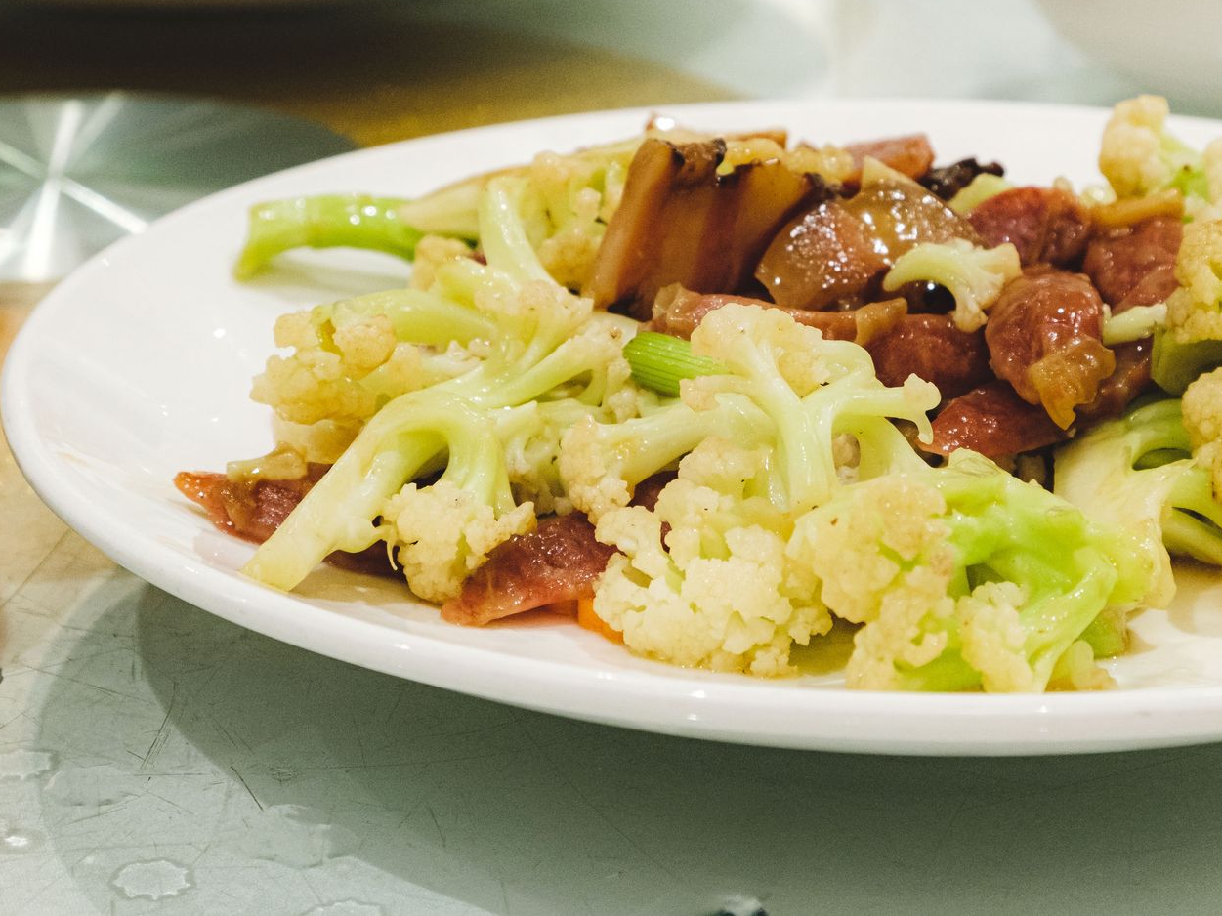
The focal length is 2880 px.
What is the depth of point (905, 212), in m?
0.458
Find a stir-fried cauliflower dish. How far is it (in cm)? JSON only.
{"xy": [900, 410], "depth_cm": 41.1}
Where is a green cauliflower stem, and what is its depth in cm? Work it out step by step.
Pixel: (452, 422)
Opposite edges: (265, 582), (589, 305)
Apparent size = sqrt((589 - 265)^2 + (582 - 305)^2) = 426 px
Real size: about 6.2 cm
Distance from the camera = focal length * real size / apparent size = 2880 * 6.2 / 426 = 41.9 cm
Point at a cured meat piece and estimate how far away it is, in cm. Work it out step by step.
Pixel: (827, 322)
Opposite edges: (653, 309), (898, 320)
Apparent size = sqrt((898 - 653)^2 + (320 - 309)^2) = 245 px
Real size: about 3.7 cm
Distance from the camera = focal length * real size / apparent size = 2880 * 3.7 / 245 = 43.5 cm
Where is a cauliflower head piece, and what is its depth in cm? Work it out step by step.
Pixel: (968, 580)
Opposite edges: (792, 545), (1140, 596)
Apparent size = sqrt((1140 - 792)^2 + (596 - 545)^2) = 352 px
Real size: about 4.6 cm
Distance from the camera = focal length * real size / apparent size = 2880 * 4.6 / 352 = 37.6 cm
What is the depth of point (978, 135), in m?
0.546
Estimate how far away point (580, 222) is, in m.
0.470
